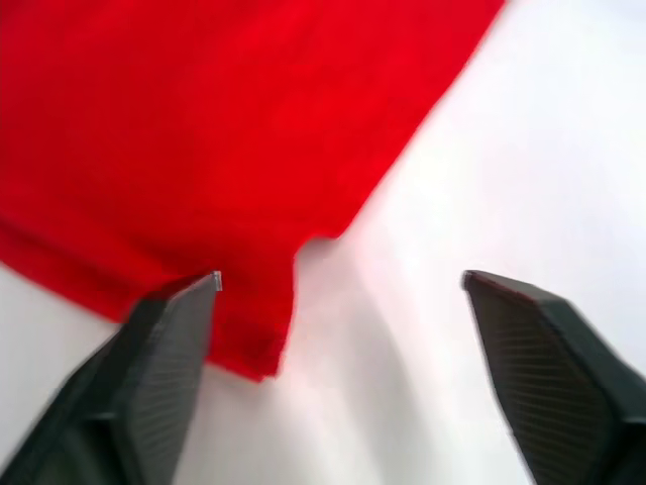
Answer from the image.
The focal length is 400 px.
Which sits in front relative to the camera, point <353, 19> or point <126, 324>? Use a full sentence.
Between point <353, 19> and point <126, 324>, the one more in the foreground is point <126, 324>.
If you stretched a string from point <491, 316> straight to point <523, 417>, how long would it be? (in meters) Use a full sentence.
The segment joining point <491, 316> and point <523, 417> has a length of 0.022 m.
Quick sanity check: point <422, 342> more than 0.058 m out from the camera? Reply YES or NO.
YES
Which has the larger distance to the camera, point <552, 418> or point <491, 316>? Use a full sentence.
For point <552, 418> versus point <491, 316>, the deeper object is point <491, 316>.
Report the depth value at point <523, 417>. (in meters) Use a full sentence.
The scene depth at point <523, 417> is 0.074 m.
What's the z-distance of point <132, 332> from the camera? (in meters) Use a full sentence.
The distance from the camera to point <132, 332> is 0.065 m.
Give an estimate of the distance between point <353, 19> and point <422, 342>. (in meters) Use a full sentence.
From point <353, 19> to point <422, 342> it is 0.166 m.
